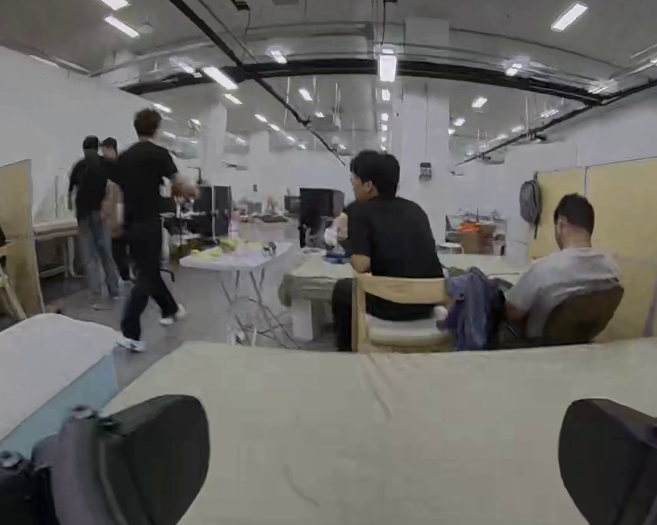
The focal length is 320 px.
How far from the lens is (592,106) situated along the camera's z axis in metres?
5.054

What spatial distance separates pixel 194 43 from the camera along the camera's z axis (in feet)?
18.025

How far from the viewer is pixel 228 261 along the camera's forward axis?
4.986ft

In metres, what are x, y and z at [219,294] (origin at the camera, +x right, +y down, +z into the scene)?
(-1.198, 0.359, 3.455)

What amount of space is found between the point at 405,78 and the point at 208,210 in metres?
4.866

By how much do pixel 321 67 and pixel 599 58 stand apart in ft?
22.420

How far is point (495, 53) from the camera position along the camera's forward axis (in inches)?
217.87

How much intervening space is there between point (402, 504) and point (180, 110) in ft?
28.215

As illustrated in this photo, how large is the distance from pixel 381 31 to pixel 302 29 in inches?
63.38

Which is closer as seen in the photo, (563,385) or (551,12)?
(563,385)

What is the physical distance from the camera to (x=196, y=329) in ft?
8.264

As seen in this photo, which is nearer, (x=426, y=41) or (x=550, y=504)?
(x=550, y=504)

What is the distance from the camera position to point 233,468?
0.569 meters

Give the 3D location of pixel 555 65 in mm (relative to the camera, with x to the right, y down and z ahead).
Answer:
(5070, -4582, 5249)

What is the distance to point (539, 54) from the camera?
208.62 inches

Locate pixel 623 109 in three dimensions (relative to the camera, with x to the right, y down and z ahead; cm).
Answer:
(653.4, -348.3, 464.4)

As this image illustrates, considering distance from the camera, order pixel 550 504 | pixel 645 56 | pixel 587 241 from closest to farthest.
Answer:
1. pixel 550 504
2. pixel 587 241
3. pixel 645 56

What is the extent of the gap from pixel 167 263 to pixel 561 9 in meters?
8.605

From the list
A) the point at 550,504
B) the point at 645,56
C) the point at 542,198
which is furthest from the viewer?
the point at 645,56

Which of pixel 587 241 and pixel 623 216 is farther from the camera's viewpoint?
pixel 623 216

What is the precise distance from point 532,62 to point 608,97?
1.896 meters

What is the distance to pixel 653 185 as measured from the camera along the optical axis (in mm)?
1190

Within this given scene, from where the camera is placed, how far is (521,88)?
5050 millimetres
